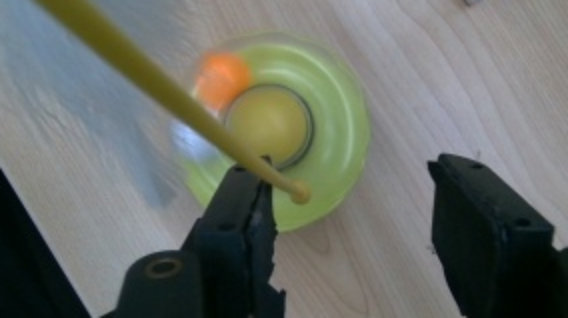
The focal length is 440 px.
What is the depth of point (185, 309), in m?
0.06
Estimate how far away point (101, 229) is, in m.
0.23
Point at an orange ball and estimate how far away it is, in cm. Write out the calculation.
Position in the image: (225, 79)
Opposite edges: (223, 53), (223, 107)
Span in pixels = 107 − 53 = 54 px
Physical span ≈ 2.3 cm
Distance = focal length × physical span ÷ span in pixels = 440 × 2.3 ÷ 54 = 18.7 cm
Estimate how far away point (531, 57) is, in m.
0.26
